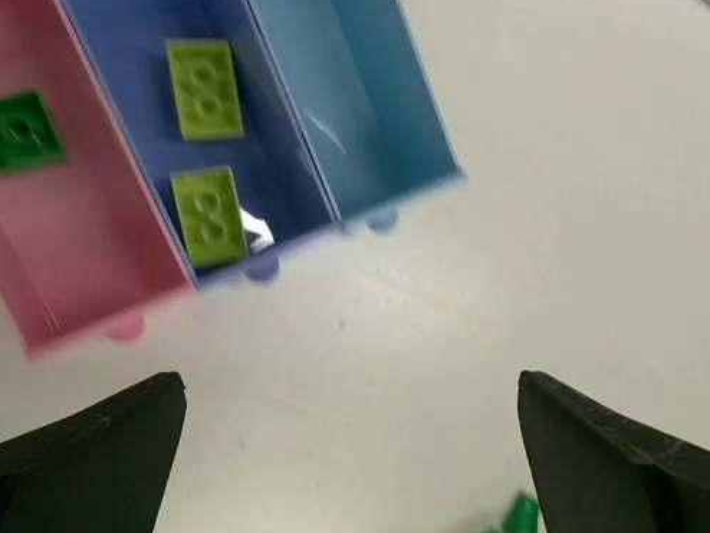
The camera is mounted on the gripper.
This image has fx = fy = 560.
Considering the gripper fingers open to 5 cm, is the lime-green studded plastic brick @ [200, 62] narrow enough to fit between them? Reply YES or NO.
YES
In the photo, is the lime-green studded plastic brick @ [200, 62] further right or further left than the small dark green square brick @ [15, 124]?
Right
